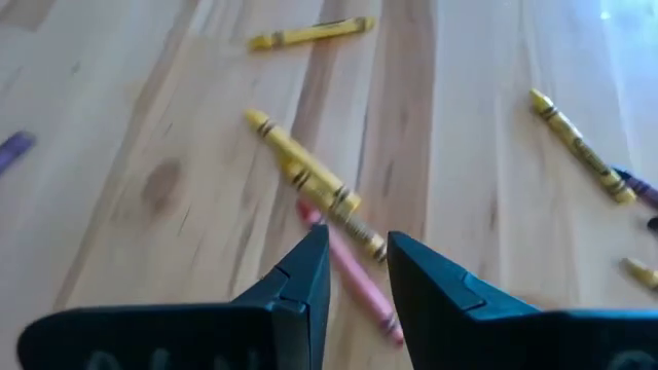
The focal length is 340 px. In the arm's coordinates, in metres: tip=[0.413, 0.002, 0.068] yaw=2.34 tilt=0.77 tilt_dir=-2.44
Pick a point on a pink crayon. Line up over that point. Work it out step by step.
Pink crayon: pixel (357, 282)
Where the gripper would land: (346, 277)
Gap right in the picture ≈ 0.006 m
Gap up in the picture ≈ -0.002 m
Picture right, in the arm's axes = (cos(yaw), sin(yaw)) = (cos(2.34), sin(2.34)) = (-0.696, 0.718)
Picture up, in the arm's axes = (-sin(yaw), cos(yaw)) = (-0.718, -0.696)
Move = gap right × picture right + gap up × picture up = 0.006 × (-0.696, 0.718) + (-0.002) × (-0.718, -0.696) = (-0.003, 0.006) m
Target = tip + move = (0.413, 0.002) + (-0.003, 0.006) = (0.410, 0.008) m
Length of the move = √((-0.003)² + 0.006²) = 0.007 m
Already lined up (within 0.02 m)? 0.007 < 0.02, so yes
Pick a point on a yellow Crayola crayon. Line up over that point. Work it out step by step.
Yellow Crayola crayon: pixel (284, 37)
Where the gripper would land: (346, 277)
Gap right in the picture ≈ -0.042 m
Gap up in the picture ≈ 0.161 m
Picture right, in the arm's axes = (cos(yaw), sin(yaw)) = (cos(2.34), sin(2.34)) = (-0.696, 0.718)
Picture up, in the arm's axes = (-sin(yaw), cos(yaw)) = (-0.718, -0.696)
Move = gap right × picture right + gap up × picture up = -0.042 × (-0.696, 0.718) + 0.161 × (-0.718, -0.696) = (-0.086, -0.142) m
Target = tip + move = (0.413, 0.002) + (-0.086, -0.142) = (0.327, -0.140) m
Length of the move = √((-0.086)² + (-0.142)²) = 0.166 m
Already lined up (within 0.02 m)? 0.166 ≥ 0.02, so no
